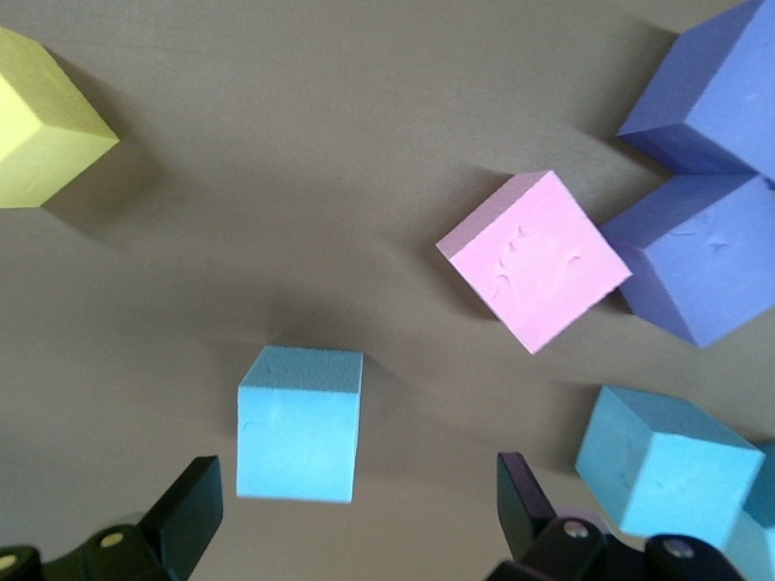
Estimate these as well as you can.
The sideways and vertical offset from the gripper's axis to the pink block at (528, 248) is 7.3 centimeters to the right and 7.3 centimeters up.
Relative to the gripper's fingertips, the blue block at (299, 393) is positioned 3.2 centimeters to the left, 0.4 centimeters up and 6.3 centimeters forward.
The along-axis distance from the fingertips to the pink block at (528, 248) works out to 5.4 centimeters.
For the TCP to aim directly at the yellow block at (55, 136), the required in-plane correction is 14.2 centimeters to the left and 12.5 centimeters up.
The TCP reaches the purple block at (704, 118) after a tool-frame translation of 14.8 centimeters to the right, 13.1 centimeters up and 5.3 centimeters forward.
